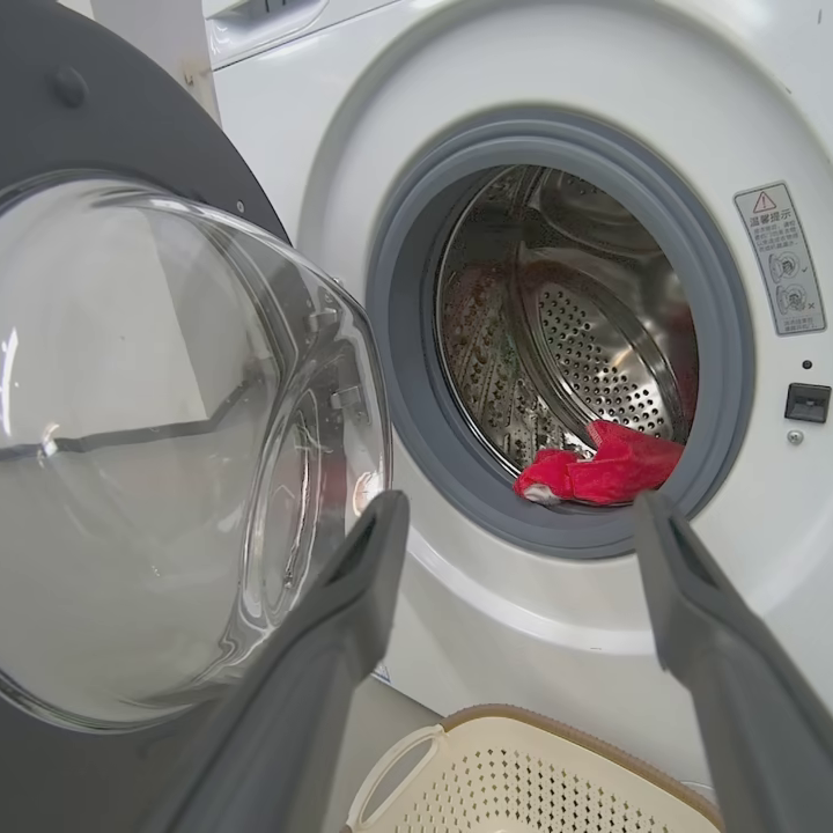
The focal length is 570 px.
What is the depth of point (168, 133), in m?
0.314
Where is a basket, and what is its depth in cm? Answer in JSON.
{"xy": [516, 773], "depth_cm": 52.0}
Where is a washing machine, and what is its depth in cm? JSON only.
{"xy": [695, 221], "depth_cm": 31.4}
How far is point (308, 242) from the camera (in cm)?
49.4
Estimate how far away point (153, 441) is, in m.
0.256
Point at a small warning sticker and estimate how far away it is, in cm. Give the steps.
Location: (767, 212)
Edge pixels: (760, 187), (806, 331)
Size in pixels = sqrt((806 - 760)^2 + (331 - 187)^2) = 151 px
Physical size ≈ 8.0 cm
Distance from the camera = focal length * physical size / size in pixels = 570 * 8.0 / 151 = 30.2 cm
